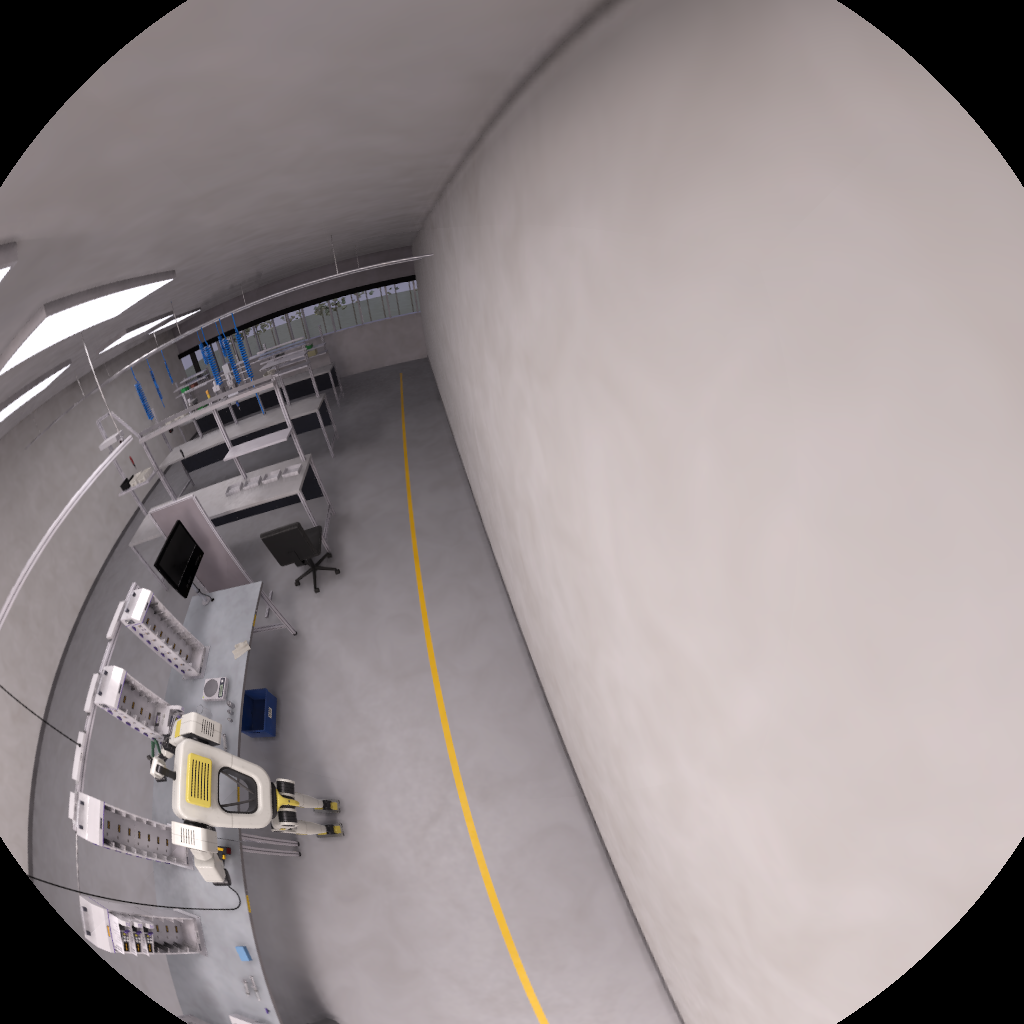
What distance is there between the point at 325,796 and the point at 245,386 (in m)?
3.765

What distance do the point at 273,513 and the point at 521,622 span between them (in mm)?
3928

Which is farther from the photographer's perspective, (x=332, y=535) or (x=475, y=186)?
(x=332, y=535)

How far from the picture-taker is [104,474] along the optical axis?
153.64 inches

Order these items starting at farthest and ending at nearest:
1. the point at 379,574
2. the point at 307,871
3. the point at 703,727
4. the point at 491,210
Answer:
1. the point at 379,574
2. the point at 307,871
3. the point at 491,210
4. the point at 703,727

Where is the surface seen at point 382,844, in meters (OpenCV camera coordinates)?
(-0.868, 2.230, 1.617)

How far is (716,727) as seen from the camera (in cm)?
50.4

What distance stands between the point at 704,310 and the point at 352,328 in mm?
10104

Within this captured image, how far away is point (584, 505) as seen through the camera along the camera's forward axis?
0.949m

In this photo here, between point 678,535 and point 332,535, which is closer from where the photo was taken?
point 678,535

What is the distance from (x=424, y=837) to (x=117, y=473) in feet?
27.881

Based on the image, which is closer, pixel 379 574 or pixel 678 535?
pixel 678 535

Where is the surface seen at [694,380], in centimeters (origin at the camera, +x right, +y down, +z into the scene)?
(24.6, -17.7, 42.9)

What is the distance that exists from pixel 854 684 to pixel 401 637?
3.154 metres

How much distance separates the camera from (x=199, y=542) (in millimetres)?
2505

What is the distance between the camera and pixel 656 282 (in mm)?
428

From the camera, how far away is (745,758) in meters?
0.420

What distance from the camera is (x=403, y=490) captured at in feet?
15.038

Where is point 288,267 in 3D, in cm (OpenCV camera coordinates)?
(-381.3, -417.1, 442.6)

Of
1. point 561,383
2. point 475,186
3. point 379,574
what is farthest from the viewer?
point 379,574

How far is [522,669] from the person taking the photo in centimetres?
268.2

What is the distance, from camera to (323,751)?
83.68 inches

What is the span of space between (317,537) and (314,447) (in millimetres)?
3265
